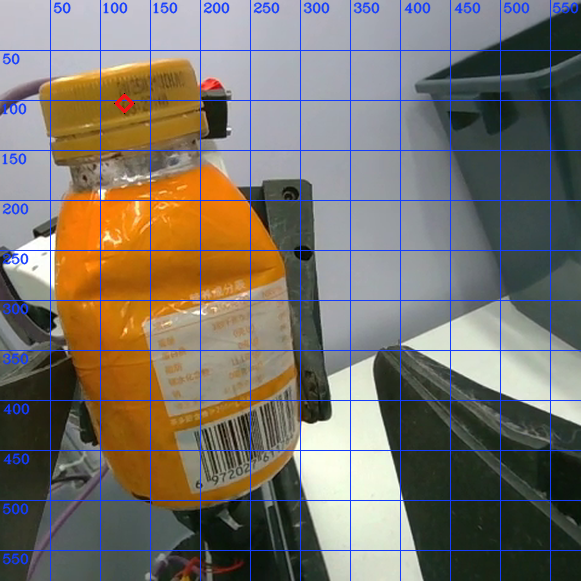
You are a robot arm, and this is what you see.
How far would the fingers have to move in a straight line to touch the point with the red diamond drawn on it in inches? 2.8 inches
